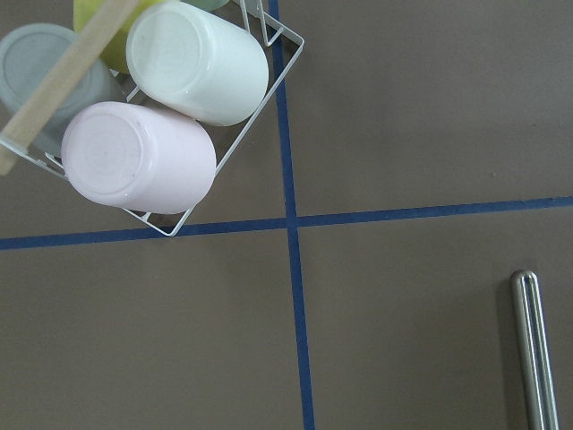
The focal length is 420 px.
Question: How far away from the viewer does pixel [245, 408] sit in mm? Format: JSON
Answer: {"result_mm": 374}

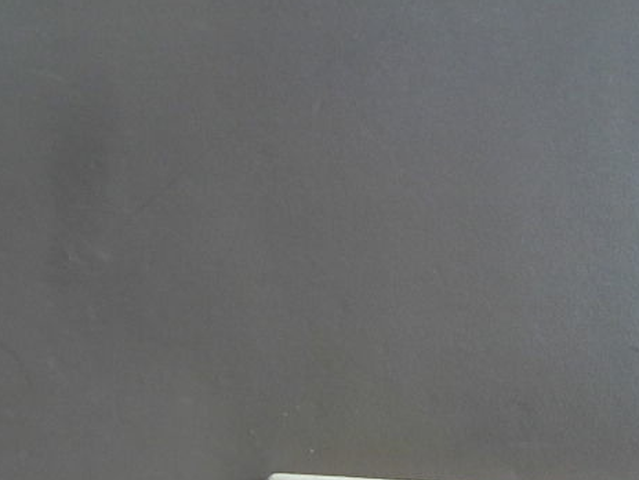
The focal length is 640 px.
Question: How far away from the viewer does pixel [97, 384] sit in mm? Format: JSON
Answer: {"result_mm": 234}

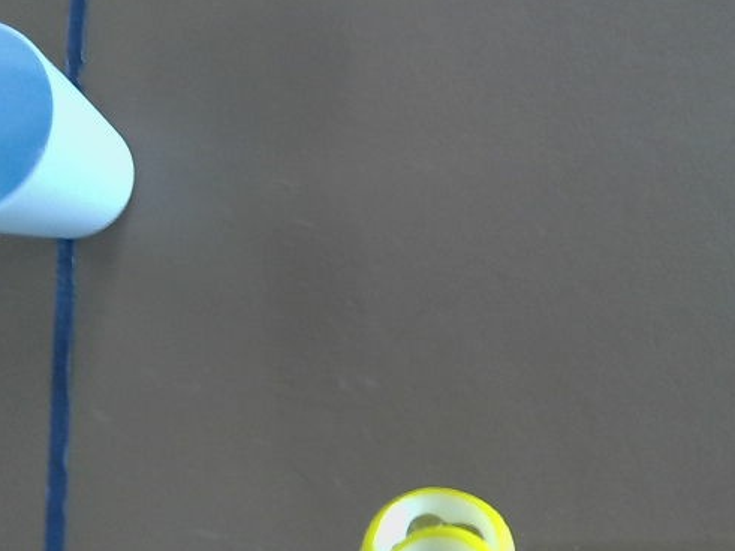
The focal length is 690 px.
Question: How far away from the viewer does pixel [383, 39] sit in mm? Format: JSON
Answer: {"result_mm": 321}

